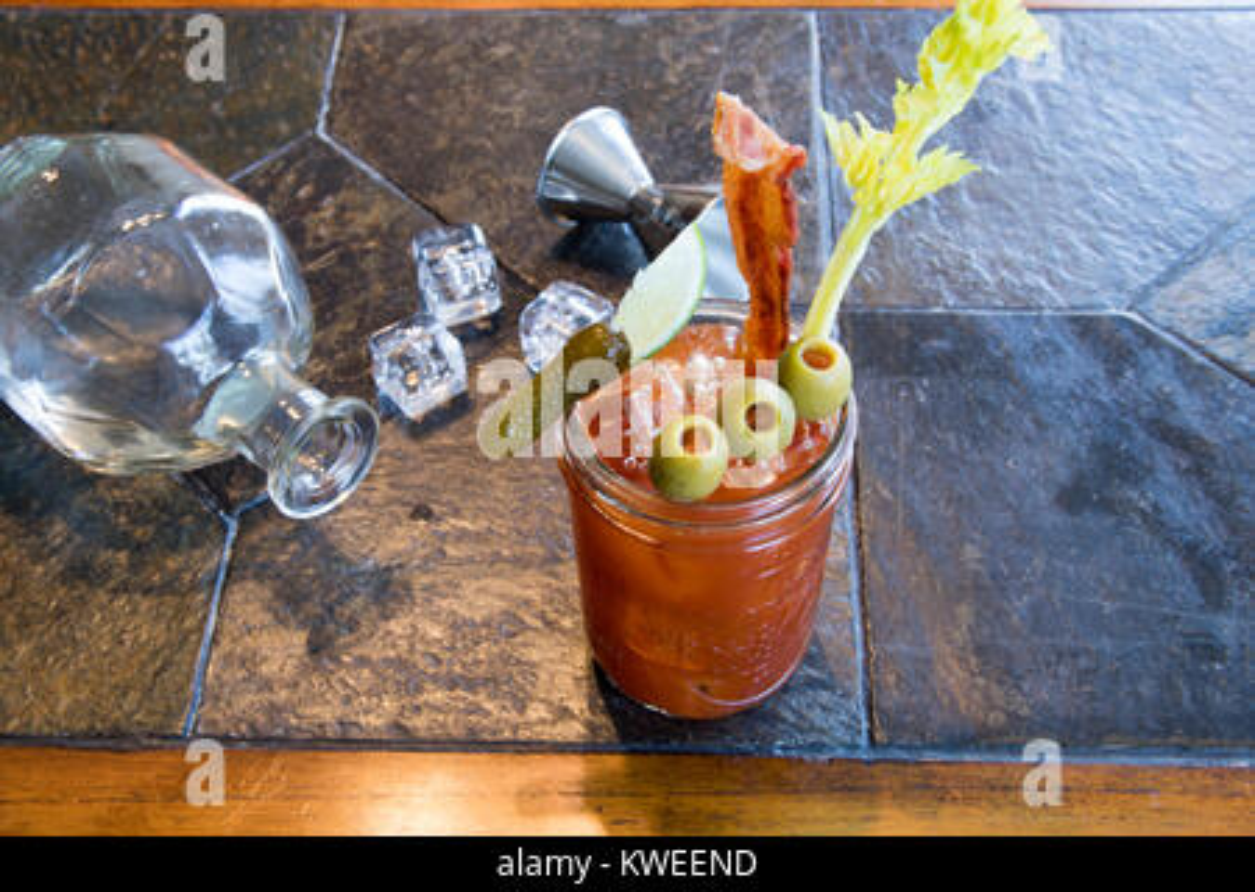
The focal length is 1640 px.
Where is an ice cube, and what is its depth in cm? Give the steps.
Position in the image: (416, 366)
Edge pixels: (394, 324), (442, 405)
Size in pixels = √((442 − 394)² + (405 − 324)²) = 94 px
Physical size ≈ 3.5 cm
Distance from the camera = focal length × physical size / size in pixels = 1640 × 3.5 / 94 = 61.1 cm
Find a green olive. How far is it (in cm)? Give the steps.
Position in the image: (690, 458)
Edge pixels: (673, 500), (704, 416)
Size in pixels = √((704 − 673)² + (500 − 416)²) = 90 px
Physical size ≈ 2.3 cm
Distance from the camera = focal length × physical size / size in pixels = 1640 × 2.3 / 90 = 41.9 cm
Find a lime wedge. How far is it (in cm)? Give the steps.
Position in the image: (665, 296)
Edge pixels: (634, 360), (698, 232)
Size in pixels = √((698 − 634)² + (360 − 232)²) = 143 px
Physical size ≈ 4.1 cm
Distance from the camera = focal length × physical size / size in pixels = 1640 × 4.1 / 143 = 47.0 cm
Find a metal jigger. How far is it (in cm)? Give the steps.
Position in the image: (612, 182)
Edge pixels: (548, 151), (690, 221)
Size in pixels = √((690 − 548)² + (221 − 151)²) = 158 px
Physical size ≈ 6.3 cm
Distance from the camera = focal length × physical size / size in pixels = 1640 × 6.3 / 158 = 65.4 cm
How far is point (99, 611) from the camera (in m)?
0.569
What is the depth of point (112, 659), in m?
0.559
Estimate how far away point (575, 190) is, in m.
0.648
